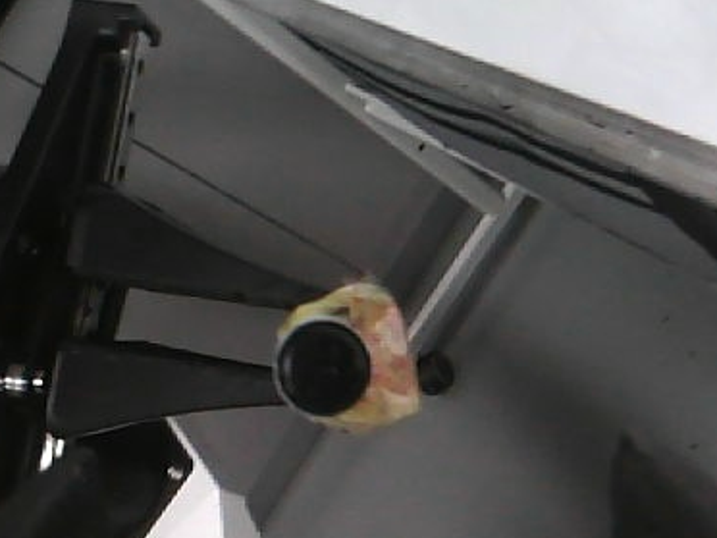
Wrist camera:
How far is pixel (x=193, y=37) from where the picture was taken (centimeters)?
107 centimeters.
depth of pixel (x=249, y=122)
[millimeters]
1157 millimeters.
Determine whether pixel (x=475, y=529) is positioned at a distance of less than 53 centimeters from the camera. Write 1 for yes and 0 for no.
0
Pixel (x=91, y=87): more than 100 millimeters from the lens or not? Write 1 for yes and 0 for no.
1
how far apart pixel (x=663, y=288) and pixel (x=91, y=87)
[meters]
1.10 meters.
